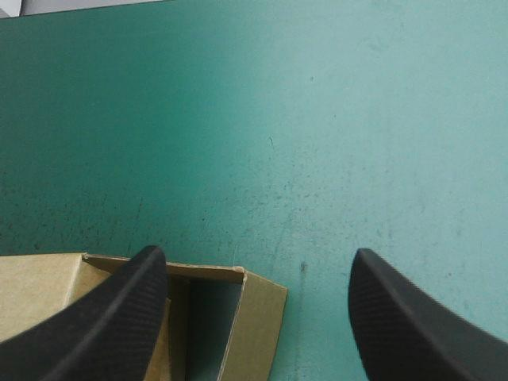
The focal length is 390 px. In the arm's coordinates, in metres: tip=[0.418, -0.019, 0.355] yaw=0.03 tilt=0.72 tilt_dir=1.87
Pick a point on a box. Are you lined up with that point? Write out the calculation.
Box: pixel (262, 318)
Spot straight below the gripper: (317, 298)
Gap right in the picture: about -0.041 m
Gap up in the picture: about -0.018 m
Picture right, in the arm's axes = (cos(yaw), sin(yaw)) = (cos(0.03), sin(0.03)) = (1.000, 0.030)
Picture up, in the arm's axes = (-sin(yaw), cos(yaw)) = (-0.030, 1.000)
Move = gap right * picture right + gap up * picture up = -0.041 * (1.000, 0.030) + (-0.018) * (-0.030, 1.000) = (-0.040, -0.019) m
Target = tip + move = (0.418, -0.019) + (-0.040, -0.019) = (0.378, -0.038) m
Distance to move = sqrt((-0.040)^2 + (-0.019)^2) = 0.044 m
Lined up (within 0.02 m)? 0.044 >= 0.02, so no
